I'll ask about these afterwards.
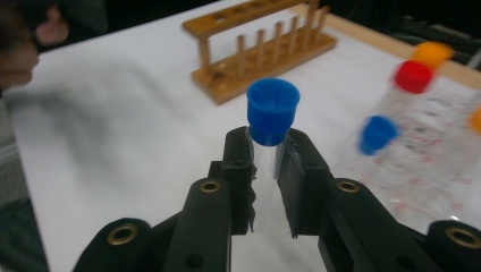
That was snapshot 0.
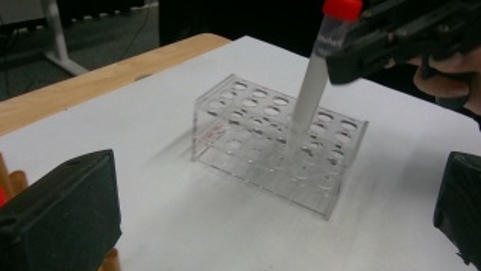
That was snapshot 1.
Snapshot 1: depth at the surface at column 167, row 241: 0.27 metres
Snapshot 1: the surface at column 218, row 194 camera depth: 0.32 metres
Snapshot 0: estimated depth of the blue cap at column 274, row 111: 0.06 metres
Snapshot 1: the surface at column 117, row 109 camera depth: 0.41 metres
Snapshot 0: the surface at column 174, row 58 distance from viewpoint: 0.39 metres
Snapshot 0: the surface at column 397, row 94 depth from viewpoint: 0.15 metres
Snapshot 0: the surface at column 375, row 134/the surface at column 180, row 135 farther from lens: the surface at column 180, row 135
